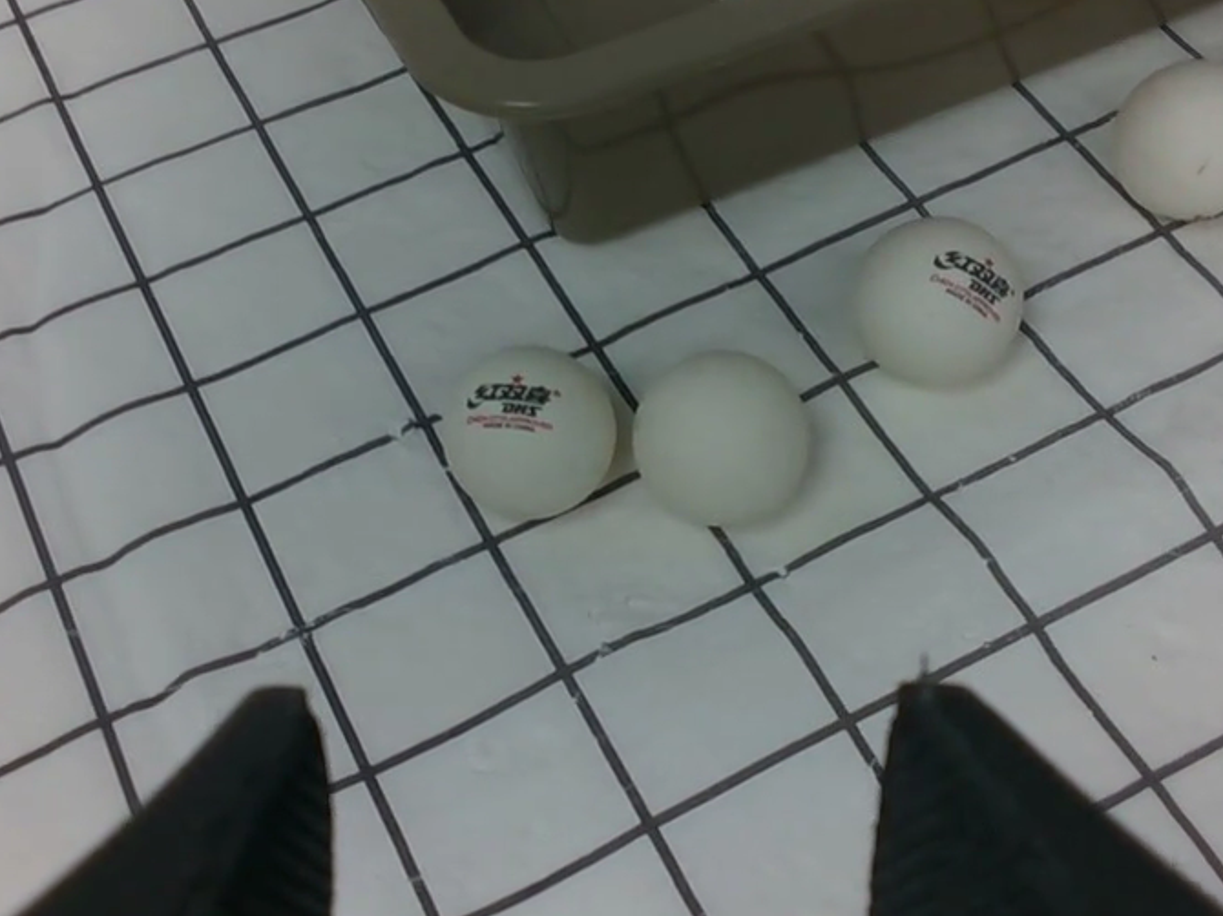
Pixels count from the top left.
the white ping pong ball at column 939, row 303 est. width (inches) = 1.5
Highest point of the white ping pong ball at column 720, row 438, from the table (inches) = 1.4
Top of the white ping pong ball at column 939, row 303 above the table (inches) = 1.5
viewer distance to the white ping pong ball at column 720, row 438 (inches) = 14.0
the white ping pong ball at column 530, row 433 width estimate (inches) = 1.5
